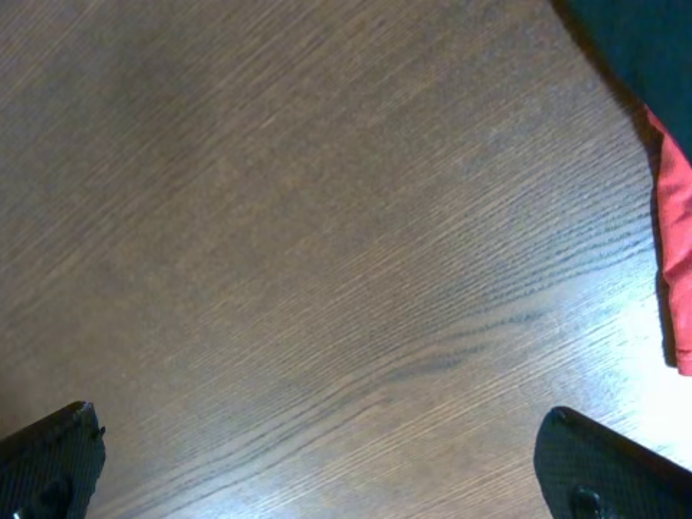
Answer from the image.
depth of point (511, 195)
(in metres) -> ~0.244 metres
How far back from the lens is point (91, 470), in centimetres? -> ~8.9 centimetres
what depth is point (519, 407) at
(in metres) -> ~0.268 metres
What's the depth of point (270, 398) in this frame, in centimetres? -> ~28.3 centimetres
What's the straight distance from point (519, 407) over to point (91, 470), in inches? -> ~9.3 inches
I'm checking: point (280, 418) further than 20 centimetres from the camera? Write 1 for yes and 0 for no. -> 1
